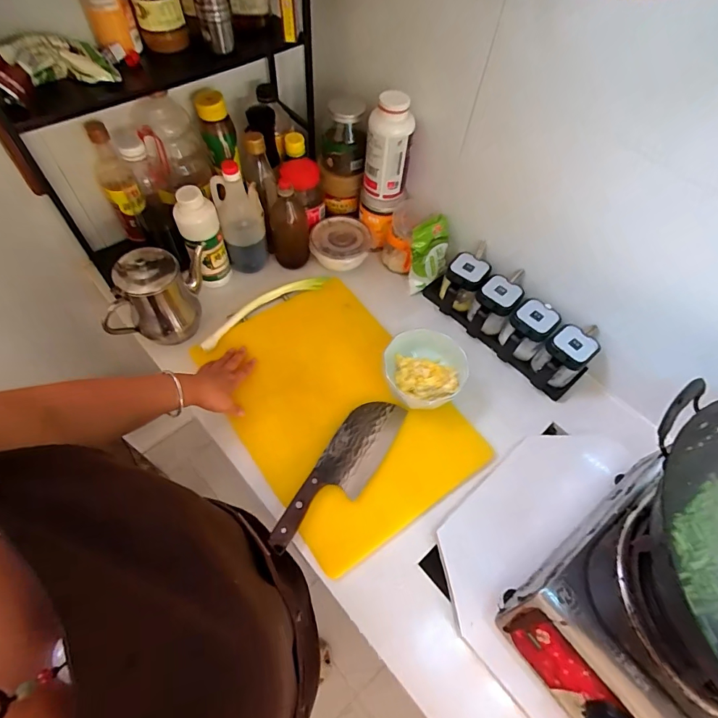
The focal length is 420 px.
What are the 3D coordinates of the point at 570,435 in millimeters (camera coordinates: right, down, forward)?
(362, 132, 726)

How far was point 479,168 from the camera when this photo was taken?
0.77 m

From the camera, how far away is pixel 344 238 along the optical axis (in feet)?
2.85

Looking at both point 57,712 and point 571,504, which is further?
point 571,504

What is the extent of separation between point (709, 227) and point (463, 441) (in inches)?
18.38

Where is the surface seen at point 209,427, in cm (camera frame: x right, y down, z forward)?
(-24.9, 11.4, 68.9)

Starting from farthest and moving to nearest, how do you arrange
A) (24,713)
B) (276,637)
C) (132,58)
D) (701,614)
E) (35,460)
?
(132,58) > (701,614) > (276,637) > (35,460) > (24,713)

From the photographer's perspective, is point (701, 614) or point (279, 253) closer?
point (701, 614)

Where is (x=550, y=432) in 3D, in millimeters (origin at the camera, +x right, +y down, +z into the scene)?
(332, 128, 735)

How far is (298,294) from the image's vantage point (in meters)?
0.84

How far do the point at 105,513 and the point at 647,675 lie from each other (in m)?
0.58

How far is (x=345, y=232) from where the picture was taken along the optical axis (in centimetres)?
88.3

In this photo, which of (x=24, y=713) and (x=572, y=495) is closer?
(x=24, y=713)

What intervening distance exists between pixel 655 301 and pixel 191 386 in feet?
2.45

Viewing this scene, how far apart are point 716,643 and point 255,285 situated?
861 mm

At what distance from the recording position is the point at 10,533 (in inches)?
8.59

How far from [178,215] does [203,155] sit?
175 mm

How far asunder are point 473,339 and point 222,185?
1.782 ft

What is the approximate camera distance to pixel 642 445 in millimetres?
703

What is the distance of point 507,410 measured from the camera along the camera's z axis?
75.6 centimetres

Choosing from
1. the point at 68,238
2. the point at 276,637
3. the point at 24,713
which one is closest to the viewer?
the point at 24,713

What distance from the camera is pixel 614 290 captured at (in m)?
0.72

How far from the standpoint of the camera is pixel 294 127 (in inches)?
35.18
